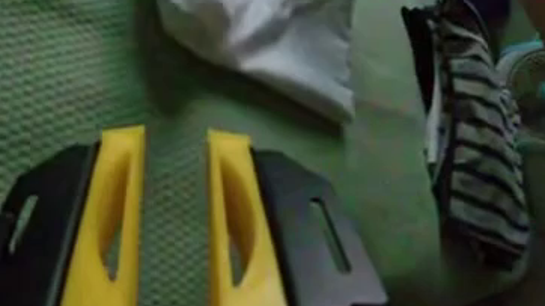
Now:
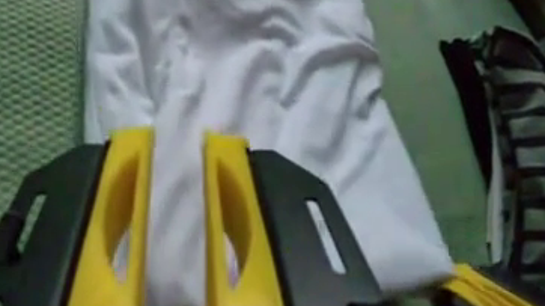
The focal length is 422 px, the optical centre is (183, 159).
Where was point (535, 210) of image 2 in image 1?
[466, 125]
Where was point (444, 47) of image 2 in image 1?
[405, 12]
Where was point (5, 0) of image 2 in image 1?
out of view
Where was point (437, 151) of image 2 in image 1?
[389, 67]
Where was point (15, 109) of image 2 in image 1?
out of view
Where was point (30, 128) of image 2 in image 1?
out of view
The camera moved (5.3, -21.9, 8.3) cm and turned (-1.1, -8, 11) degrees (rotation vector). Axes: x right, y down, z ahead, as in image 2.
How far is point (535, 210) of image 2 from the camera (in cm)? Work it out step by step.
Same point in image 1: (466, 125)
Lens distortion: too large to triangulate
Estimated depth ~ 42.5 cm
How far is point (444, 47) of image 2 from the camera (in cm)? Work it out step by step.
Same point in image 1: (405, 12)
Lens distortion: too large to triangulate
Estimated depth ~ 60.0 cm
